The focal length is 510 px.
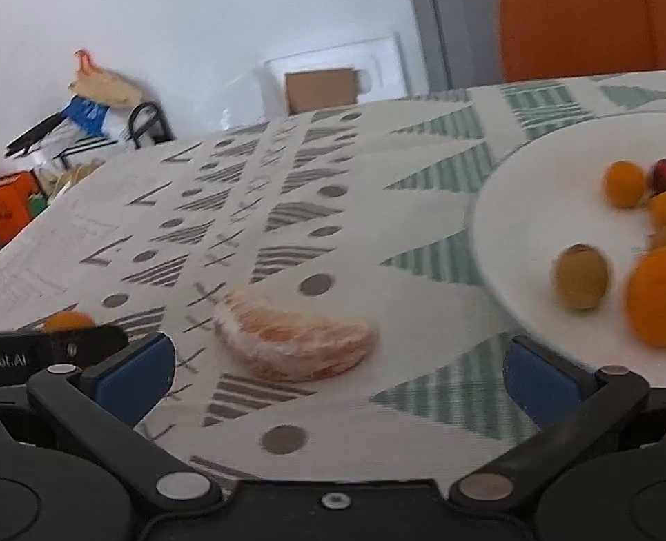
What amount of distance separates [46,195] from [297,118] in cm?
190.1

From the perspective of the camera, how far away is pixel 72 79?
1.797 meters

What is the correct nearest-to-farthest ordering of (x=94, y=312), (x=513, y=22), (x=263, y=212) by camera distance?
(x=94, y=312) < (x=263, y=212) < (x=513, y=22)

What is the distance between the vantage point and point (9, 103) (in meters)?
1.918

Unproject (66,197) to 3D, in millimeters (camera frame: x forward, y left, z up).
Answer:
(493, 283, 71)

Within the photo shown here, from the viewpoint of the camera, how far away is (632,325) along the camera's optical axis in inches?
6.72

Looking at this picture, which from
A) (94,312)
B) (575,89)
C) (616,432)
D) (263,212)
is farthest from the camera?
(575,89)

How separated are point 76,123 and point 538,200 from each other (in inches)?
72.65

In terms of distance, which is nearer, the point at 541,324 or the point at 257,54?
the point at 541,324

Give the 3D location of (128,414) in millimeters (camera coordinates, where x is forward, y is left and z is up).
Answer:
(104, 44, -32)

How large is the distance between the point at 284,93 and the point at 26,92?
47.53 inches

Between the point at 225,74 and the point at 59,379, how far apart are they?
5.864 ft

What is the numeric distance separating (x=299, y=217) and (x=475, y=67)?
4.634 ft

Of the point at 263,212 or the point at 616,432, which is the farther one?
the point at 263,212

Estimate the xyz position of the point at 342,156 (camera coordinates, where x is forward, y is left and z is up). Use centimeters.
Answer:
(38.1, -0.7, 8.6)

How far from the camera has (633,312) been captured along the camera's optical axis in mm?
168

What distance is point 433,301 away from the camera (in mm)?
235

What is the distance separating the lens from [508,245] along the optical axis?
0.212m

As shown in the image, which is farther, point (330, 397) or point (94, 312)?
point (94, 312)

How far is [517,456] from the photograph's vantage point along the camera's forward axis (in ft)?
0.214

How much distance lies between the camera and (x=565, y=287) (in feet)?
0.626

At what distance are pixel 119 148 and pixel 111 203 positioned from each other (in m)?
1.441

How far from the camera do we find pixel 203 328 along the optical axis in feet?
0.864
